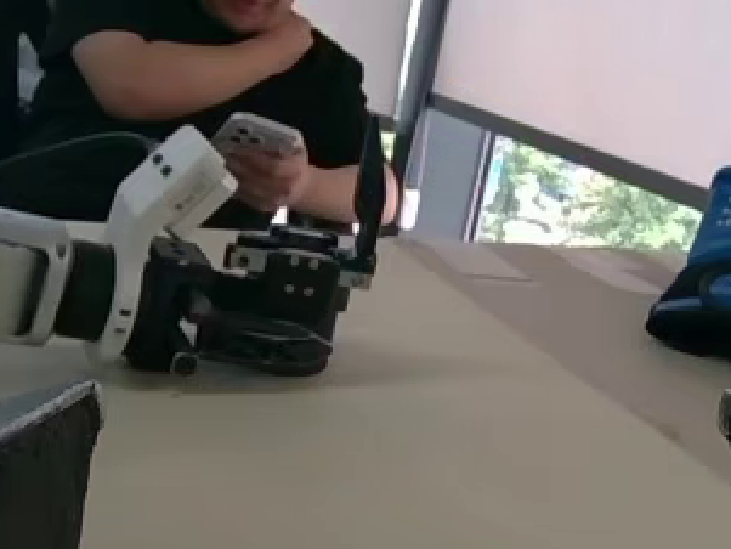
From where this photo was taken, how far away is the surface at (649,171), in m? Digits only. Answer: 1.254
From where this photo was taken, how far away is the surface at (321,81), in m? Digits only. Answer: 1.306
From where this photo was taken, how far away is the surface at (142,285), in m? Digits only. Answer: 0.455
